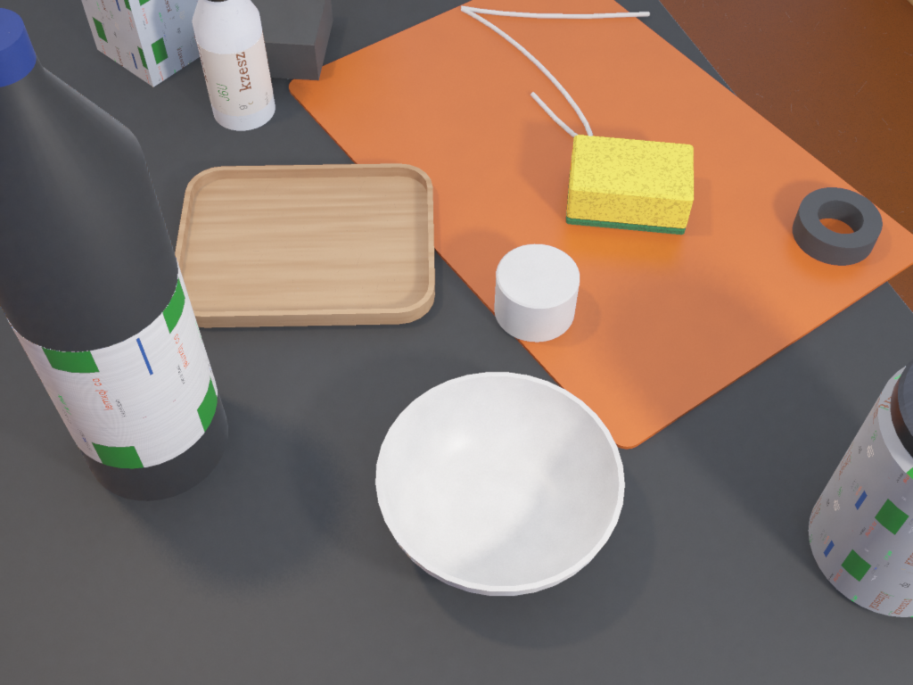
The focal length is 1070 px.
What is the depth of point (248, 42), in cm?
77.9
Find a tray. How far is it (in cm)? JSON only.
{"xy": [308, 245], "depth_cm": 76.2}
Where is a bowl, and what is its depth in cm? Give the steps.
Location: (499, 483)
Edges: (394, 536), (607, 429)
Span in the image = √((607 - 394)² + (536 - 429)²) = 238 px
True span ≈ 13.8 cm
Depth = focal length · true span / span in the image = 1070 · 13.8 / 238 = 62.0 cm
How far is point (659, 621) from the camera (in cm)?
60.6
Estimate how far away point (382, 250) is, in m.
0.76
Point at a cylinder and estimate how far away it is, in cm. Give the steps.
Location: (536, 292)
Edges: (534, 341), (539, 244)
Span in the image = √((539 - 534)² + (341 - 244)²) = 97 px
True span ≈ 6.5 cm
Depth = focal length · true span / span in the image = 1070 · 6.5 / 97 = 71.7 cm
